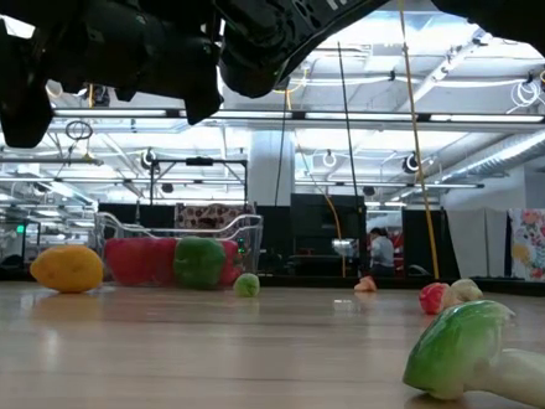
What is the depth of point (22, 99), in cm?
30.3
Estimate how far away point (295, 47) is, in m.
0.309
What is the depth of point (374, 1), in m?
0.346
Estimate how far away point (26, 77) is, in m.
0.271
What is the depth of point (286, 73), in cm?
35.8
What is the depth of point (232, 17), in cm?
29.7
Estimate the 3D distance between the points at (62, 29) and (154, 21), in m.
0.068
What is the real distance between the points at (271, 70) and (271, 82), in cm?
2.7
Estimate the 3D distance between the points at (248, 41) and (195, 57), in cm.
4.2
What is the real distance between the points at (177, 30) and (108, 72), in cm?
6.5
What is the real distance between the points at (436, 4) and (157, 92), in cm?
29.4
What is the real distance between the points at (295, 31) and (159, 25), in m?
0.103
